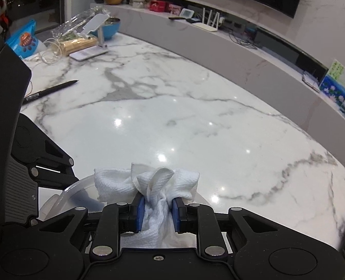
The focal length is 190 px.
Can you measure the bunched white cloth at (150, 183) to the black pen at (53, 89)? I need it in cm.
34.5 centimeters
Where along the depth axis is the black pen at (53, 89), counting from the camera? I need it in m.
0.331 meters
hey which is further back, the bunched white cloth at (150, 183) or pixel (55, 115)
pixel (55, 115)
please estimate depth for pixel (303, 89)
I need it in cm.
106.4 centimeters
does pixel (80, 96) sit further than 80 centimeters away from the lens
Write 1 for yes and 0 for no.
0
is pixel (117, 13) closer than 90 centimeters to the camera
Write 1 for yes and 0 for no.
0
